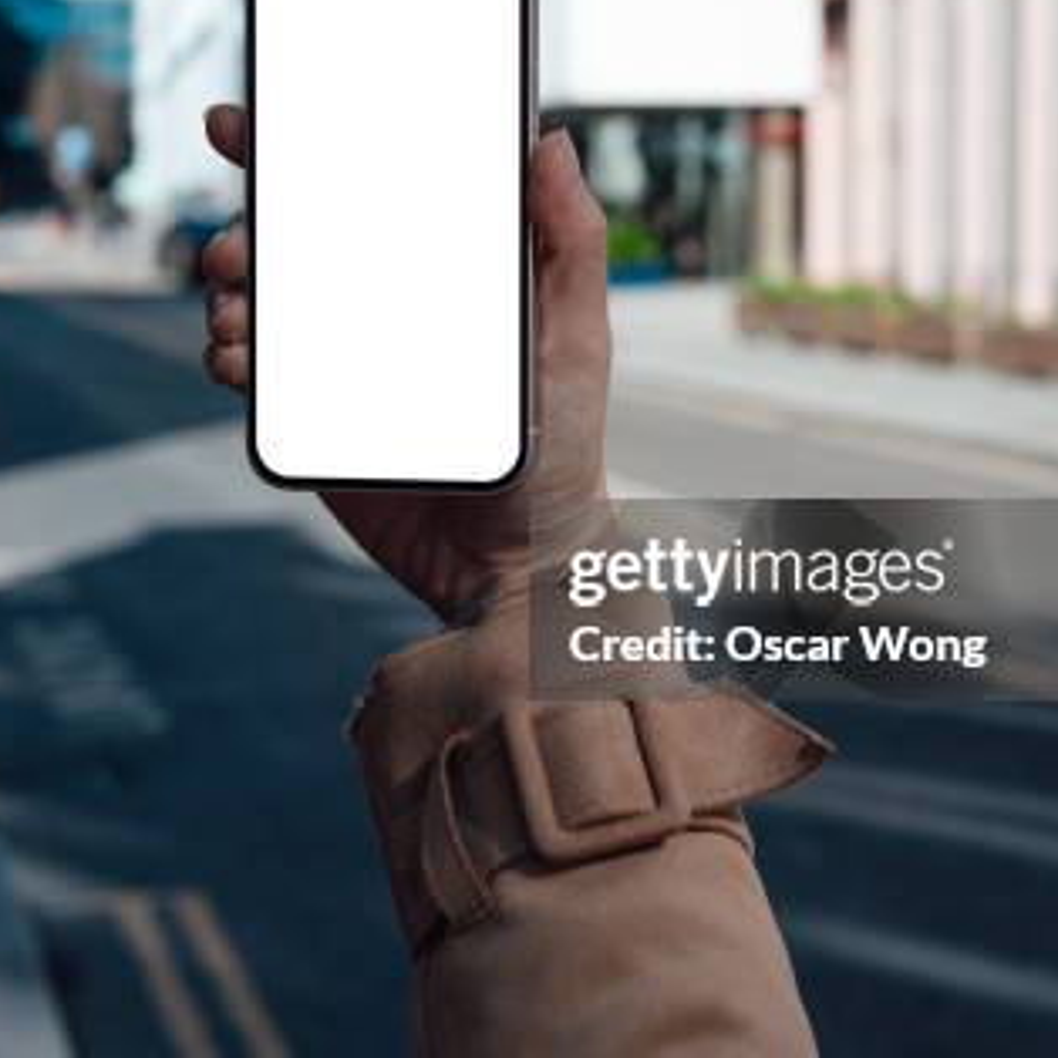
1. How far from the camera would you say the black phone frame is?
1.113 m
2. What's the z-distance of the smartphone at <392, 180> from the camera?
1.130 m
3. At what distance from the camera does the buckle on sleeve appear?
1.205 m
